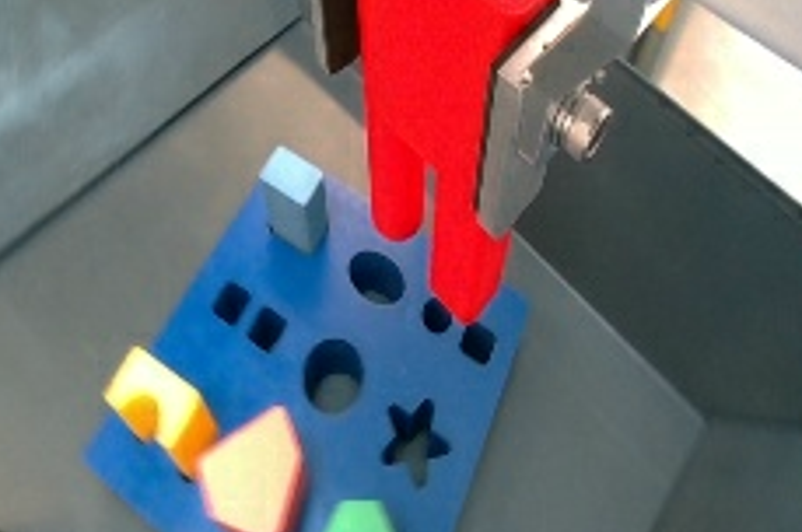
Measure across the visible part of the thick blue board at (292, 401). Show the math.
Real span ~ 22.5 cm
Endpoints: (169, 324), (460, 506)
Span in the image = sqrt((460 - 169)**2 + (506 - 324)**2) = 343 px
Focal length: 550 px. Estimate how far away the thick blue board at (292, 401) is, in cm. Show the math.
Distance from the camera = focal length * real span / span in the image = 550 * 22.5 / 343 = 36.1 cm
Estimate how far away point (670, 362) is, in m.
0.430
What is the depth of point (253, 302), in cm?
40.5
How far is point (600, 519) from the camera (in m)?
0.393
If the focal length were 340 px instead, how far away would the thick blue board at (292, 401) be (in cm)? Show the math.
Distance from the camera = focal length * real span / span in the image = 340 * 22.5 / 343 = 22.3 cm
